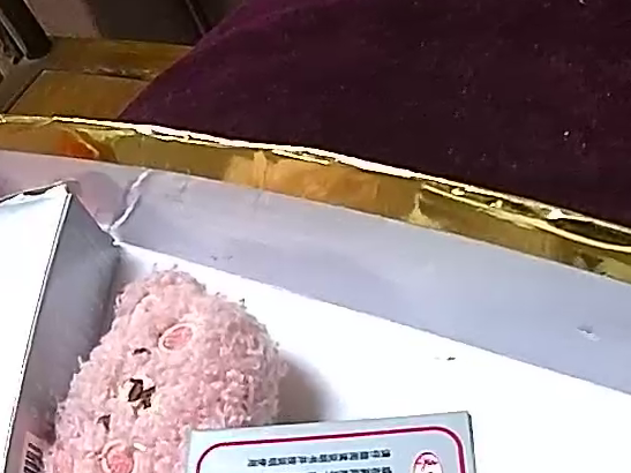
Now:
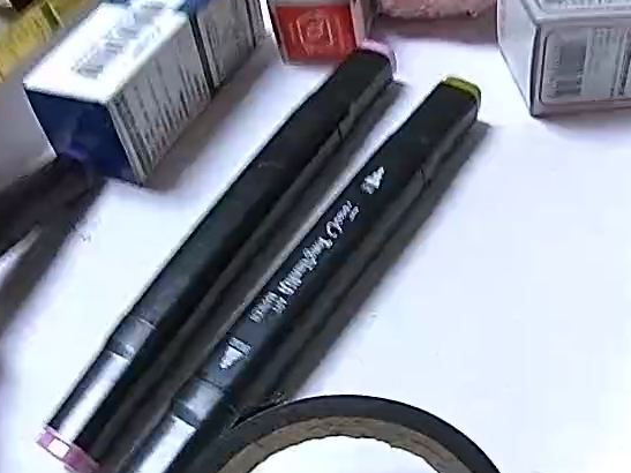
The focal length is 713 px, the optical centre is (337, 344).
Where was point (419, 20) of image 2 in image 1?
out of view
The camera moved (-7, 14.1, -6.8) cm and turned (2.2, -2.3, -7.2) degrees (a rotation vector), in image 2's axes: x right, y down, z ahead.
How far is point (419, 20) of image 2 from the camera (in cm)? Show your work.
Match in image 1: out of view, so can't triangulate
Depth: about 21.8 cm
